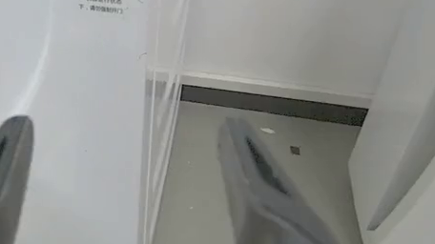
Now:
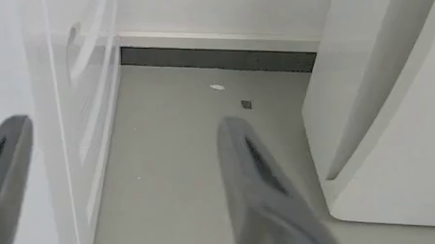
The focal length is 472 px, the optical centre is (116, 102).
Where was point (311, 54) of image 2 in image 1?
[362, 110]
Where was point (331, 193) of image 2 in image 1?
[370, 243]
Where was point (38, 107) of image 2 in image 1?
[143, 145]
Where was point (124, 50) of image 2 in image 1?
[185, 88]
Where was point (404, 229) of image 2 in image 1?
out of view
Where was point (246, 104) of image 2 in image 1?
[294, 150]
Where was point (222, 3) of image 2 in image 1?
[281, 55]
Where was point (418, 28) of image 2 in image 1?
out of view
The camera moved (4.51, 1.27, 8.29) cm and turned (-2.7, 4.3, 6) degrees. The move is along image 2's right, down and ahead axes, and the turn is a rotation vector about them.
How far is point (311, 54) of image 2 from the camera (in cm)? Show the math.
In image 1: (362, 110)
Lens distortion: small
Corrected for the turn = (362, 110) rotated by (2.7, -4.3, -6) degrees = (317, 65)
Shift in y = 65 - 54 = 11 px
Pixels from centre = 65 - 102 = -37 px
Depth = (focal length · move down - pixels from centre · move ahead) / shift = (472 · 1.27 - (-37) · 8.29) / 11 = (599.44 - (-306.73)) / 11 = 906.17 / 11 = 82.4 cm
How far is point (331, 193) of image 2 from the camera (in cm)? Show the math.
In image 1: (370, 243)
Lens distortion: small
Corrected for the turn = (370, 243) rotated by (2.7, -4.3, -6) degrees = (335, 190)
Shift in x = 335 - 331 = 4 px, too small to triangulate
Depth ≈ 58.9 cm
